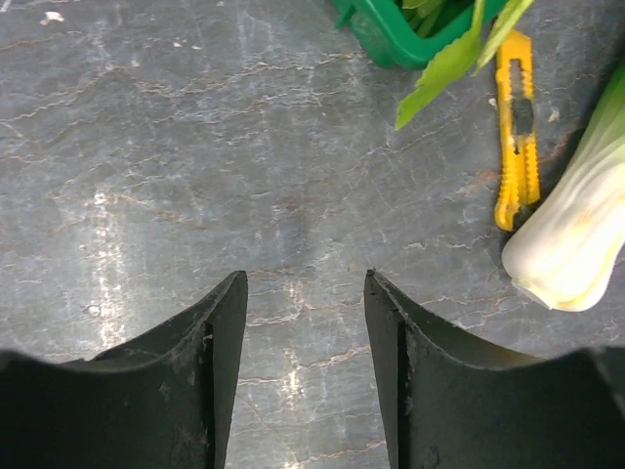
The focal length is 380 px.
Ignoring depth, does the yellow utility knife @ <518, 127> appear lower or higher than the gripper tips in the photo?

higher

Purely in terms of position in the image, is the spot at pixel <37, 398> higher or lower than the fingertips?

lower

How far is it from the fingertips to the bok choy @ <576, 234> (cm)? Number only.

17.5

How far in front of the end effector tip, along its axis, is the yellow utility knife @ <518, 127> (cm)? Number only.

12.7

